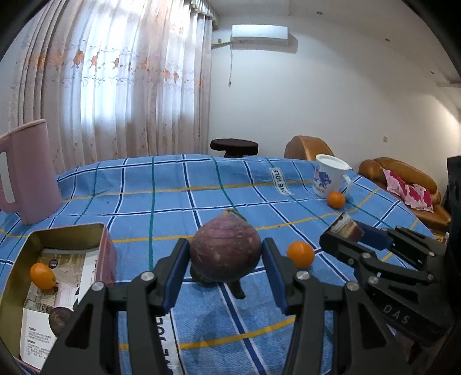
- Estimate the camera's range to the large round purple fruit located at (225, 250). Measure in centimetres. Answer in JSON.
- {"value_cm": 10.0}
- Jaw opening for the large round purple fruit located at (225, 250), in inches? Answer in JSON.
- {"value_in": 1.8}
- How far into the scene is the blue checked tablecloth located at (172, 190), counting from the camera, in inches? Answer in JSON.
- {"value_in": 15.0}
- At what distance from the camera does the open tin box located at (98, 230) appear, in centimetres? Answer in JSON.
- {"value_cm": 19.2}
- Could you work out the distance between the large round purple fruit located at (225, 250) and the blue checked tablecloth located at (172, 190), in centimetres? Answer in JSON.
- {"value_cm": 30.6}
